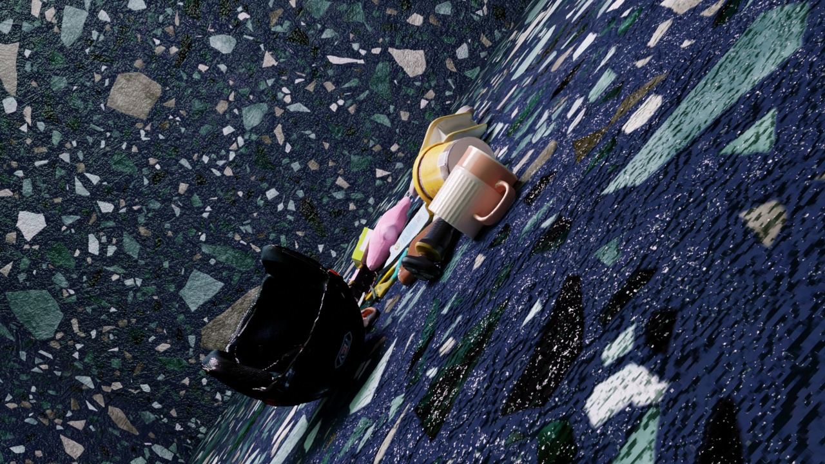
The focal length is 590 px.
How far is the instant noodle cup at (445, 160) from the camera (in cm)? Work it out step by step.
Endpoints: (414, 188), (483, 140)
Physical size ≈ 14.1 cm
Size in the image = √((483 − 414)² + (188 − 140)²) = 84 px
Distance = focal length × physical size ÷ size in the image = 590 × 14.1 ÷ 84 = 99.0 cm
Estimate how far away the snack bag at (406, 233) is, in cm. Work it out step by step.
Endpoints: (428, 209), (381, 272)
Physical size ≈ 17.0 cm
Size in the image = √((428 − 381)² + (272 − 209)²) = 79 px
Distance = focal length × physical size ÷ size in the image = 590 × 17.0 ÷ 79 = 127.0 cm
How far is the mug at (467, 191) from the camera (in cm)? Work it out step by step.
Endpoints: (497, 160), (453, 227)
Physical size ≈ 11.1 cm
Size in the image = √((497 − 453)² + (227 − 160)²) = 80 px
Distance = focal length × physical size ÷ size in the image = 590 × 11.1 ÷ 80 = 81.9 cm
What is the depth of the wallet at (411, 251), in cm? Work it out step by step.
Endpoints: (422, 229), (409, 286)
Physical size ≈ 10.2 cm
Size in the image = √((422 − 409)² + (286 − 229)²) = 58 px
Distance = focal length × physical size ÷ size in the image = 590 × 10.2 ÷ 58 = 103.8 cm
